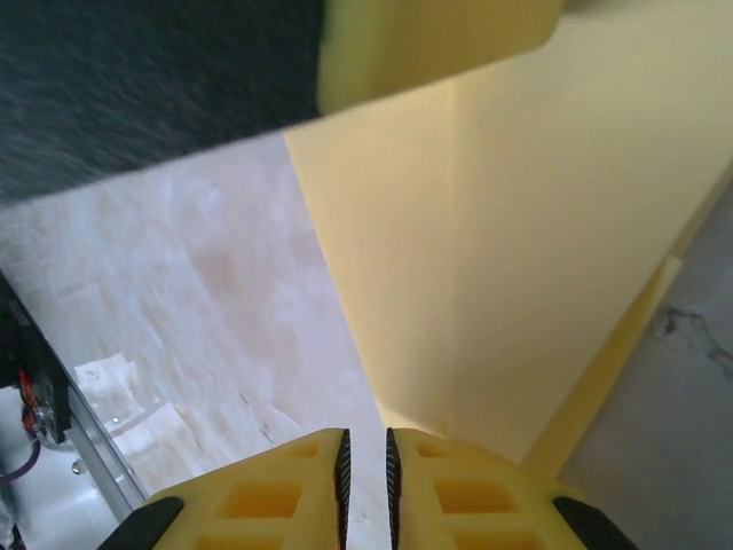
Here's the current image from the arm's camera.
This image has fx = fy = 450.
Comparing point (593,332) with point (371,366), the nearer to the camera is point (593,332).
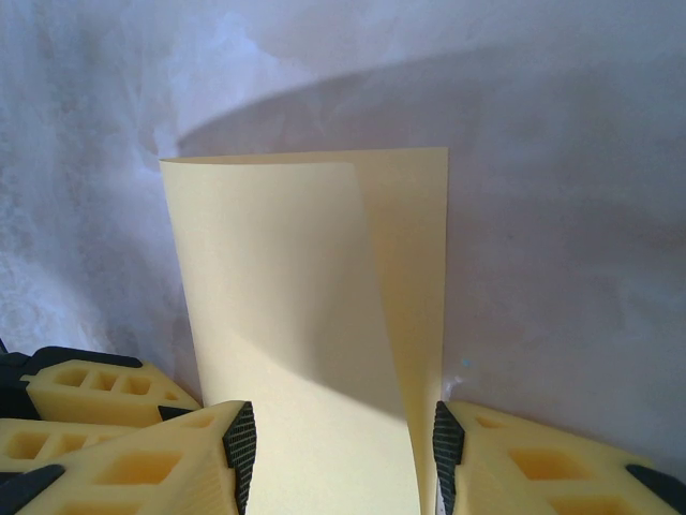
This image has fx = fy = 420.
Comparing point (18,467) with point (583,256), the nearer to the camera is point (583,256).
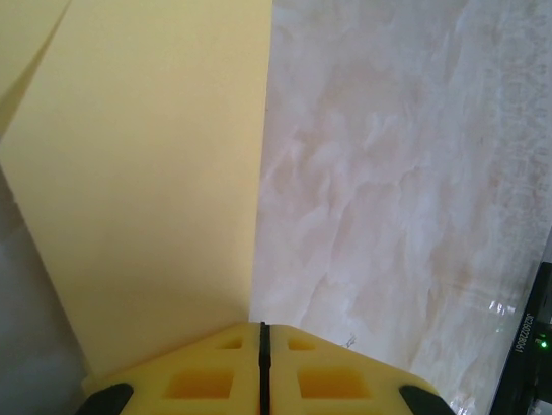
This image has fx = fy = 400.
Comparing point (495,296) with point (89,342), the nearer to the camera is point (89,342).
